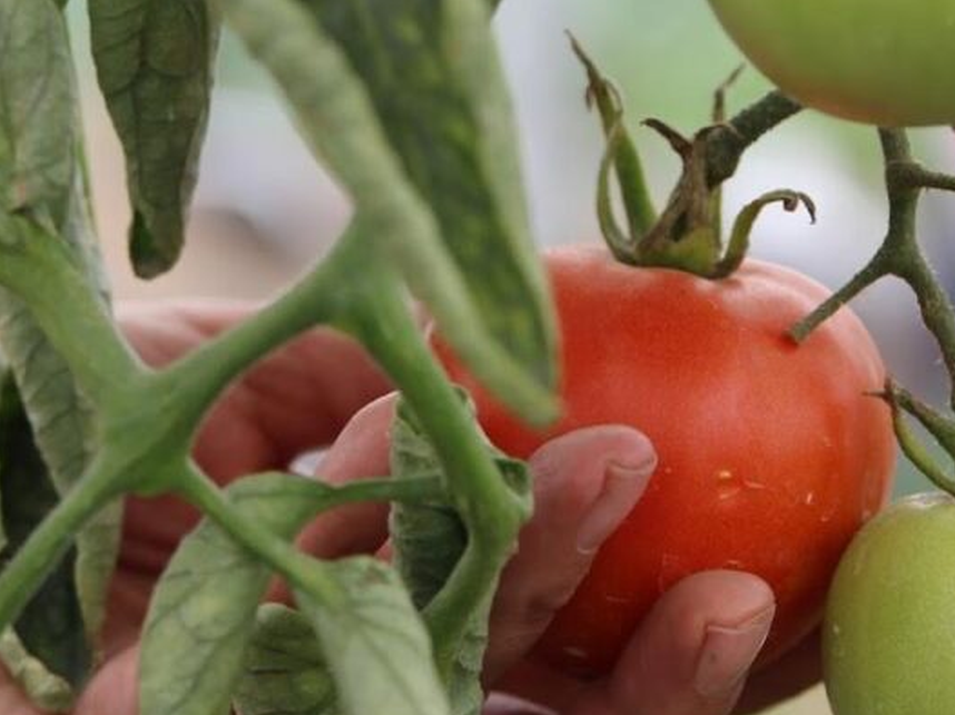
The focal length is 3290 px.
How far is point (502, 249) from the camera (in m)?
0.377
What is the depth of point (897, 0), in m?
0.413
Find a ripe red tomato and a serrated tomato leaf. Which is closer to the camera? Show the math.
Ripe red tomato: pixel (708, 436), depth ≈ 52.1 cm
Serrated tomato leaf: pixel (398, 88), depth ≈ 38.3 cm
Depths: 38.3 < 52.1
Answer: serrated tomato leaf
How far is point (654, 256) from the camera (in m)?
0.551
